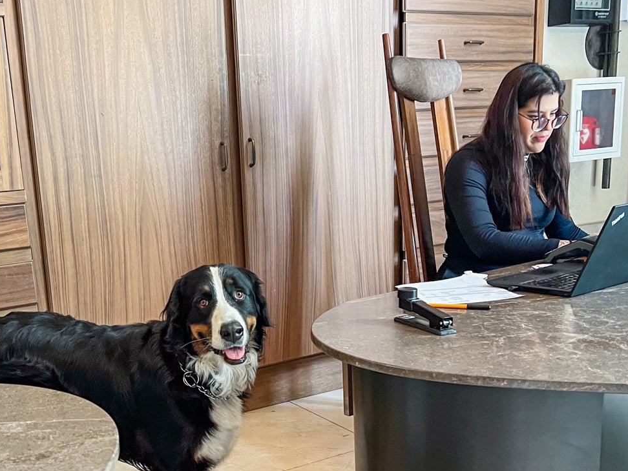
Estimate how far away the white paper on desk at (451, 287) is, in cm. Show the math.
Edges: (396, 286), (521, 295)
Actual span ≈ 28.9 cm
Apparent span = √((521 − 396)² + (295 − 286)²) = 125 px
Focal length ≈ 700 px
Depth = focal length × actual span / apparent span = 700 × 28.9 / 125 = 161.8 cm
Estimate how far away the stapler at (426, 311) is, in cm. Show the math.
Edges: (397, 287), (455, 332)
Actual span ≈ 14.3 cm
Apparent span = √((455 − 397)² + (332 − 287)²) = 73 px
Depth = focal length × actual span / apparent span = 700 × 14.3 / 73 = 137.1 cm
